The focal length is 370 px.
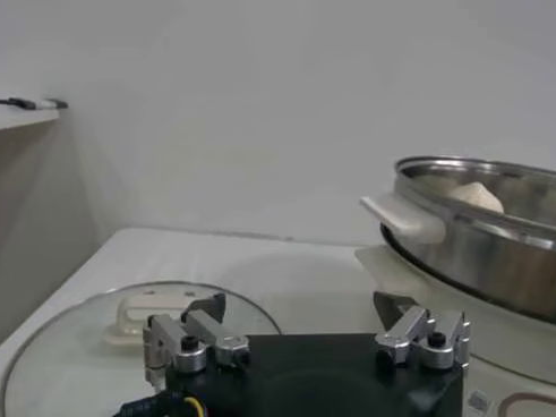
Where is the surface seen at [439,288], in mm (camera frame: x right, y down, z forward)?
(142, 70, 322)

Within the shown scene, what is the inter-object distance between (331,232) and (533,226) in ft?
1.56

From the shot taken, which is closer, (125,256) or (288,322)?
(288,322)

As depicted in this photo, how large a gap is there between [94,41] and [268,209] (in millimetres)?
407

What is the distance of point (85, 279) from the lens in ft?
1.75

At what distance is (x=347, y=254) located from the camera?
2.272 feet

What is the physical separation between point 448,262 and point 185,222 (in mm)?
525

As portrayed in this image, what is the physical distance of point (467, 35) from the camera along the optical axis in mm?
604

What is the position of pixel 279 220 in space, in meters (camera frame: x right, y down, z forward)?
(0.002, 0.023, 0.721)

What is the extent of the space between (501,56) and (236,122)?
1.510 feet

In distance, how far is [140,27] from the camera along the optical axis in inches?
23.72

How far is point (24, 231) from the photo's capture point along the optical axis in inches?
28.58

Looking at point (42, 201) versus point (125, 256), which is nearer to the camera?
point (125, 256)

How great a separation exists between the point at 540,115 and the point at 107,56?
753mm

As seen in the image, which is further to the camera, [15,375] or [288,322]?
[288,322]

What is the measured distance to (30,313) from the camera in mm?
790

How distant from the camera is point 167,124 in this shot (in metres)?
0.66

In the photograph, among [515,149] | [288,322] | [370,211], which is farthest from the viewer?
[515,149]

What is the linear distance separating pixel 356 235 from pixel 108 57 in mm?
542

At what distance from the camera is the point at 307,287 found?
22.70 inches

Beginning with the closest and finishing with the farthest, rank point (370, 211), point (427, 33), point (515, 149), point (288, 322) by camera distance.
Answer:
point (370, 211)
point (288, 322)
point (427, 33)
point (515, 149)

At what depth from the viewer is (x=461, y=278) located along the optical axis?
0.30 m

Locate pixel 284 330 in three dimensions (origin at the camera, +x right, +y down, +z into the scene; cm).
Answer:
(0.9, 15.5, 47.3)
